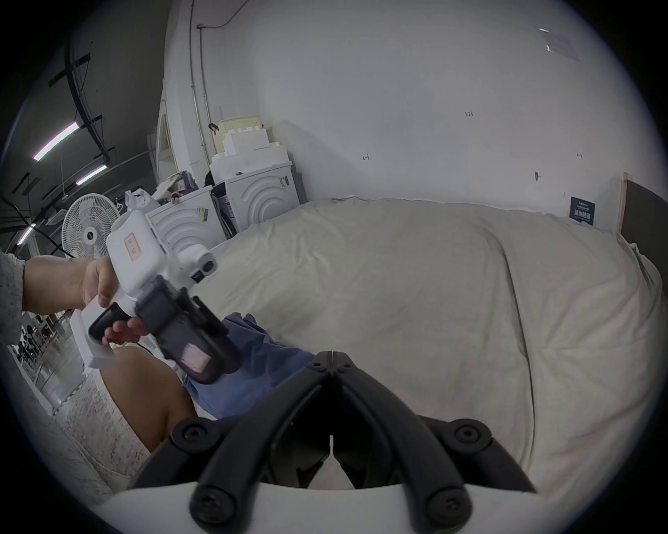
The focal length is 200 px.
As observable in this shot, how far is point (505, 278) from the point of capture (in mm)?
306

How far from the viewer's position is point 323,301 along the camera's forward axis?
0.391 meters

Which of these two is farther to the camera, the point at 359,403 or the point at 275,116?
the point at 275,116

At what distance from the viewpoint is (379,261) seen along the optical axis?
0.477 metres

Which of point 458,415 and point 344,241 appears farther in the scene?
point 344,241

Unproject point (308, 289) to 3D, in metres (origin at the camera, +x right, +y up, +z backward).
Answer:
(-0.058, -0.049, -0.439)

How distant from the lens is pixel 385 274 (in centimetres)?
42.2

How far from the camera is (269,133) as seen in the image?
1490mm

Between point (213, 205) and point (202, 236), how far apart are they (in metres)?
0.195

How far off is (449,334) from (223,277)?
2.120 feet

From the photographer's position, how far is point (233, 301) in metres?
0.461

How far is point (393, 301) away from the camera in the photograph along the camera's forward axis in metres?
0.349

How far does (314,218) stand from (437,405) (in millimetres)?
877

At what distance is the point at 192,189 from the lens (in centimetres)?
91.7

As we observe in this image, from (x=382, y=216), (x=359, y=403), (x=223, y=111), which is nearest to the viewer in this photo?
(x=359, y=403)

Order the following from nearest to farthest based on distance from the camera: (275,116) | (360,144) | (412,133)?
(412,133)
(360,144)
(275,116)

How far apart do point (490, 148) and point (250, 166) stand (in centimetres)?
142.1

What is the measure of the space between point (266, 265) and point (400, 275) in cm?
40.2

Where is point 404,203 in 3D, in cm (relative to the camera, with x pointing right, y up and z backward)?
(34.4, 31.4, -89.8)

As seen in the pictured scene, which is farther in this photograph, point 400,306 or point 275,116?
point 275,116

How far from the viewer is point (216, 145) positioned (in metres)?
1.216

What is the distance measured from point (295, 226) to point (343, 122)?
793 millimetres

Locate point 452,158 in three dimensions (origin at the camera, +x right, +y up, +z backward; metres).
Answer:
(0.599, 0.549, -0.784)
